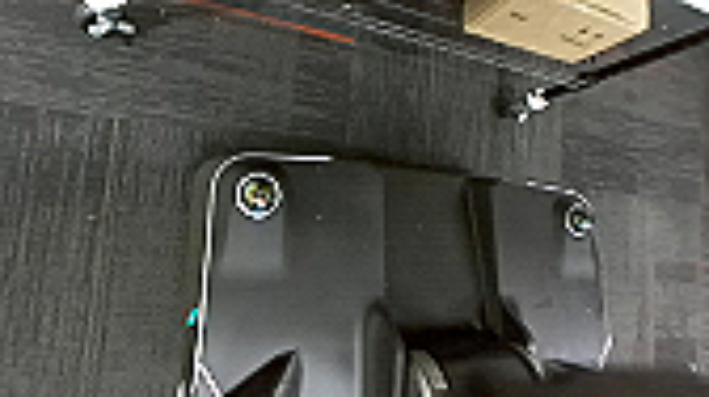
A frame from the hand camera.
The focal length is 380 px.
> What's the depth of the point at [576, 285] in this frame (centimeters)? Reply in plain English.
Around 62.2 cm.
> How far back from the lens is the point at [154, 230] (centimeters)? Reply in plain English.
Around 64.7 cm.
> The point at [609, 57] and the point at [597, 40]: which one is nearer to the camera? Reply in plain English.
It looks like the point at [597, 40] is nearer.
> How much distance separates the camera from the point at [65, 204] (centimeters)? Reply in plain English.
I'd estimate 60.1 cm.
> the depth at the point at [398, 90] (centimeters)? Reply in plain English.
The camera is 84.7 cm from the point at [398, 90].
